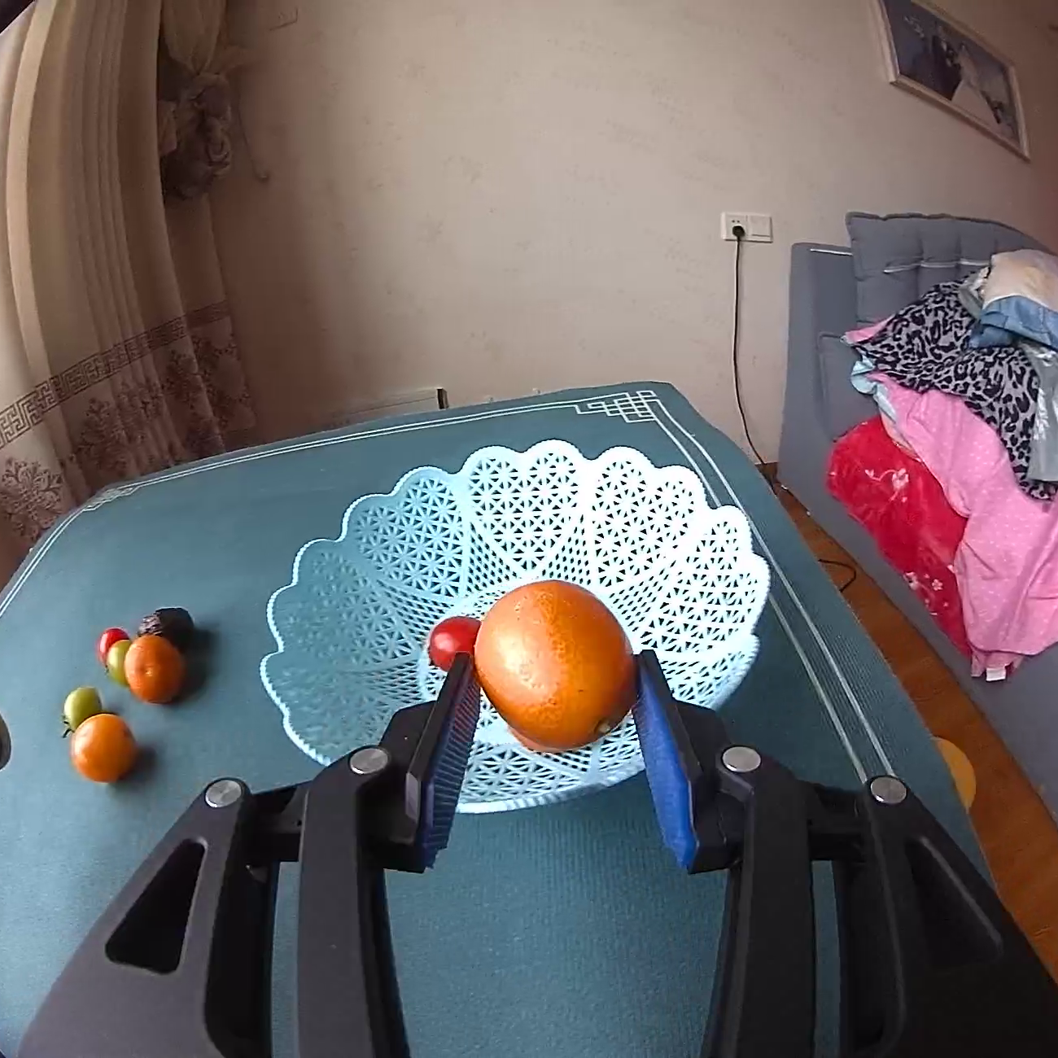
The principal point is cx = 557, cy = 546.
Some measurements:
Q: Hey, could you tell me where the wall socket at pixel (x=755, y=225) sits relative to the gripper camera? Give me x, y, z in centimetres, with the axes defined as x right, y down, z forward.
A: (63.0, -97.1, 124.9)
